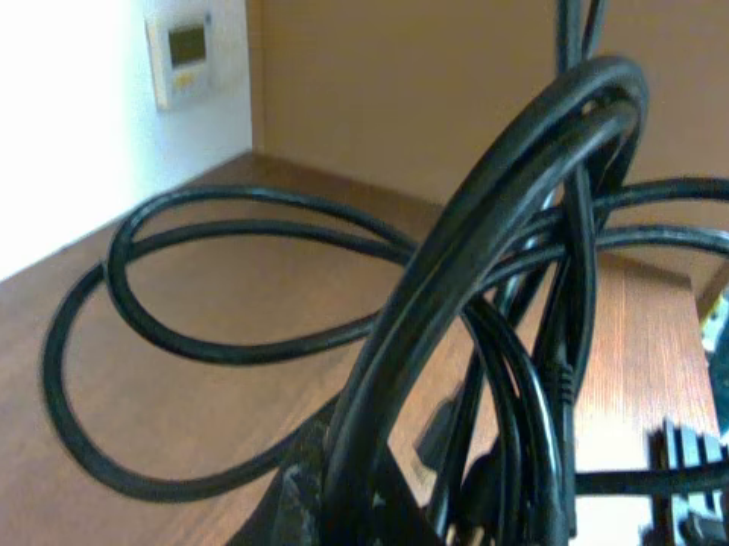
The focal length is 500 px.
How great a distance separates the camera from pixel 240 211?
783 millimetres

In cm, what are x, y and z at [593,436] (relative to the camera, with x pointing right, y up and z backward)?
(22.7, -16.2, -49.4)

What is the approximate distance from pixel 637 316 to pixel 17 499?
714 mm

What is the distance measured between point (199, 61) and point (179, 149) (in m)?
0.143

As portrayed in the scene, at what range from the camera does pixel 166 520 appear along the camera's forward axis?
37.7cm

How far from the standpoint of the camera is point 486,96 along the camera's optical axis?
76.5 centimetres

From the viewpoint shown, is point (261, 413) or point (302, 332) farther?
point (302, 332)

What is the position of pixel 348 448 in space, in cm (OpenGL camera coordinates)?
(-0.3, -2.7, -7.6)

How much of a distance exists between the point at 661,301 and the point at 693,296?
0.205 ft

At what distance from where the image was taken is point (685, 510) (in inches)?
16.13

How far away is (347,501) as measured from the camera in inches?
2.87

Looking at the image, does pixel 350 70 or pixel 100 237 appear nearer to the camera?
pixel 100 237

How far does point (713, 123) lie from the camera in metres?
0.672

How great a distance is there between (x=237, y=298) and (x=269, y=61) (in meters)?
0.502

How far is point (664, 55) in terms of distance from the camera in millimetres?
658

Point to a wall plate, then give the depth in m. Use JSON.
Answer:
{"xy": [192, 55], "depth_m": 0.753}

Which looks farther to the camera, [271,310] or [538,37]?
[538,37]

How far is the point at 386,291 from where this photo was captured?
2.126 feet
